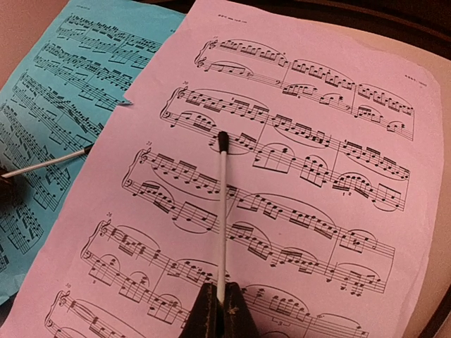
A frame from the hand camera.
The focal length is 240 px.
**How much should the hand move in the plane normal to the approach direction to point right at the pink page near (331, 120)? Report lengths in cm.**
6.5 centimetres right and 5.8 centimetres up.

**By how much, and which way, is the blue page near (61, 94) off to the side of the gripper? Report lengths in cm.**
13.1 centimetres left.

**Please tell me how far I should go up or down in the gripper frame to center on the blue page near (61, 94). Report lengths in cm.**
7.2 centimetres up.

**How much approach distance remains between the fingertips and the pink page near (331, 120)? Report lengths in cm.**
6.6 centimetres.

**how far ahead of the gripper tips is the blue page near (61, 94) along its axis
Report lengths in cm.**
11.2 centimetres.

